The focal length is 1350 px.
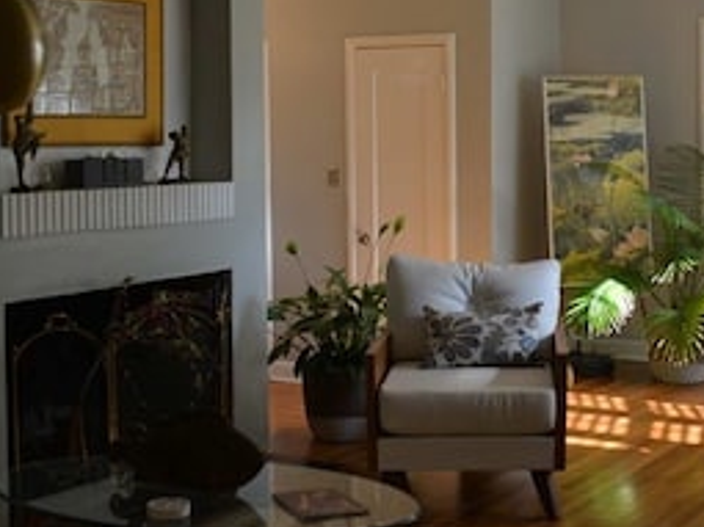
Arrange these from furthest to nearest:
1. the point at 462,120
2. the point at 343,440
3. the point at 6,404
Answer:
the point at 462,120 → the point at 343,440 → the point at 6,404

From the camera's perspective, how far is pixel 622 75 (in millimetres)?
7922

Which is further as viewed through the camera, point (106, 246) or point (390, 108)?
point (390, 108)

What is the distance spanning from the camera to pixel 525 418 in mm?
4914

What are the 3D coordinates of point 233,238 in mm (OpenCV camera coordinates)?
(-495, -108, 5763)

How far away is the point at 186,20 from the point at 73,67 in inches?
26.3

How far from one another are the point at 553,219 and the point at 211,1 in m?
2.78

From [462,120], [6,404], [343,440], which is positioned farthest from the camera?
[462,120]

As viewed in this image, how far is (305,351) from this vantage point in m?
6.34

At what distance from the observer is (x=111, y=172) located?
5.32m

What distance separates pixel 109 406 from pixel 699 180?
4070 millimetres

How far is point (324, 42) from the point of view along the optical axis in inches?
317

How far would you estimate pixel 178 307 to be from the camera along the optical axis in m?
5.32

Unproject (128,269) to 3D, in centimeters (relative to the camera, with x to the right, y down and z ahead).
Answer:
(-85, 2, 531)

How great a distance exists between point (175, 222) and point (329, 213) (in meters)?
2.66

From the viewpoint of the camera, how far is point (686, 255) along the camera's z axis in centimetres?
740

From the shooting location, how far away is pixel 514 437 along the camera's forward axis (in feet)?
16.2

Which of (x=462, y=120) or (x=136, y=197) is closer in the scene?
(x=136, y=197)

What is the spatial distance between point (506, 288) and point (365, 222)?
252 centimetres

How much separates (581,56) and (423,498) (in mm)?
3752

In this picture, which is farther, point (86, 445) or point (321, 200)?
point (321, 200)

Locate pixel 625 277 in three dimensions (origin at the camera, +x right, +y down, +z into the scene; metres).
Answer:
(1.51, 0.08, 7.36)

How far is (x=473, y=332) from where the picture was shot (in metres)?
5.42
